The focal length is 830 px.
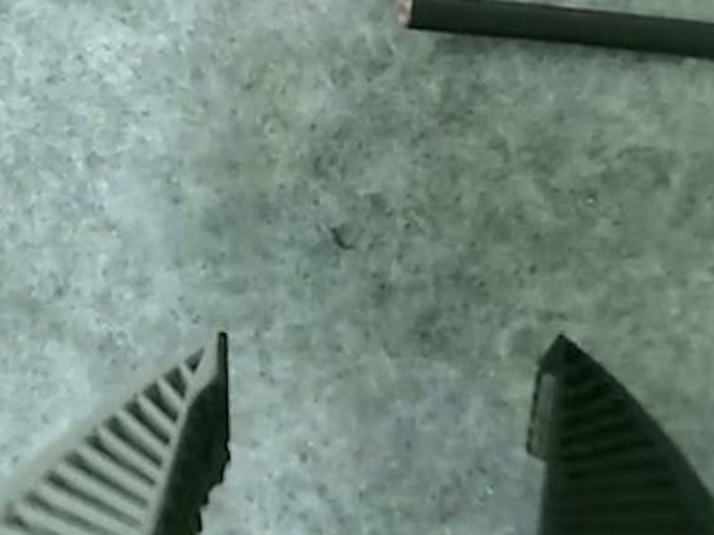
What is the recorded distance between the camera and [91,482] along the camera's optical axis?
92 mm

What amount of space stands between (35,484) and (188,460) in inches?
0.68

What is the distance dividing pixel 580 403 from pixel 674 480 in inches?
0.60

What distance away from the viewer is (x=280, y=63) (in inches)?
5.04

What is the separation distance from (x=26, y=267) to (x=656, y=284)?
0.102 m

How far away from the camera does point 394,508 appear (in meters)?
0.142

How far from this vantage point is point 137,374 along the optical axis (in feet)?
0.447

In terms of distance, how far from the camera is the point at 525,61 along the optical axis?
5.10 inches

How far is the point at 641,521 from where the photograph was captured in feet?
0.287

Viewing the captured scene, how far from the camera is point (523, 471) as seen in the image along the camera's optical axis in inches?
5.58

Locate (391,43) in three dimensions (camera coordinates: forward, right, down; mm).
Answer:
(128, 5, -35)

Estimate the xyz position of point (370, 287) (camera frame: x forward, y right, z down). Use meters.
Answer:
(0.135, 0.002, 0.003)

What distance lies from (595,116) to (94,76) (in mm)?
79

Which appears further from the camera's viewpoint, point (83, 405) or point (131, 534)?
point (83, 405)

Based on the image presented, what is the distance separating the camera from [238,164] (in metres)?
0.131

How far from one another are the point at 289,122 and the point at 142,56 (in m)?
0.025

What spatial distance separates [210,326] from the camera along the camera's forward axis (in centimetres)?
13.5

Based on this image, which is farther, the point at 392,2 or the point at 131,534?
the point at 392,2

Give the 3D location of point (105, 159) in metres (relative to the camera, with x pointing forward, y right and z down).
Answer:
(0.130, -0.040, -0.017)

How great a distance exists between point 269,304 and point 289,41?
0.138 feet

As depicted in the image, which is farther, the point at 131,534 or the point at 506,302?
the point at 506,302
